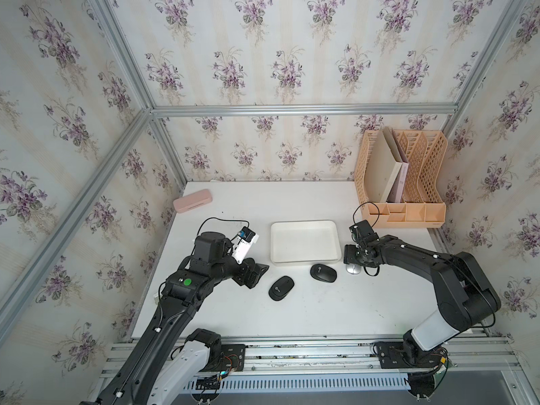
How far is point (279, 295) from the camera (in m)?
0.849
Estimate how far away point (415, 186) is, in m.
1.090
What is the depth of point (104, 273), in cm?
75.1
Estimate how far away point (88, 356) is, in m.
0.684
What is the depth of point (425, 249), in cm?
57.7
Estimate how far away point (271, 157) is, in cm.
116.9
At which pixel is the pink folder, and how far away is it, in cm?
(396, 195), 100.2 cm
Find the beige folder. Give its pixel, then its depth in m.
(383, 161), 1.003 m
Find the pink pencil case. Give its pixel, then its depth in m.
(187, 202), 1.115 m
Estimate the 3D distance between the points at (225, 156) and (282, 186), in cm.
30.8
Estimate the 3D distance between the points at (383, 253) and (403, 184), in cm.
40.3
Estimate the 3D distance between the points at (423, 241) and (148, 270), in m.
1.111
